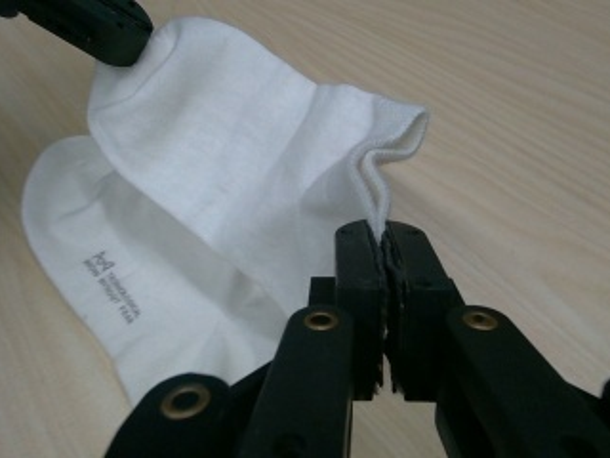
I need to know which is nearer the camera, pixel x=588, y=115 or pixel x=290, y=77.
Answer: pixel x=290, y=77
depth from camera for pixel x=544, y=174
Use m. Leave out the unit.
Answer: 0.211
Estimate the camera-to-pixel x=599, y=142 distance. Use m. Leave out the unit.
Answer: 0.217
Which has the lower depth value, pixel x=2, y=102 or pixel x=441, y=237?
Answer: pixel x=441, y=237
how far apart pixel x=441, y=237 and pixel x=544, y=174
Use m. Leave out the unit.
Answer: 0.070
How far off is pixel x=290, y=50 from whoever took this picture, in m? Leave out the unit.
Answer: 0.278
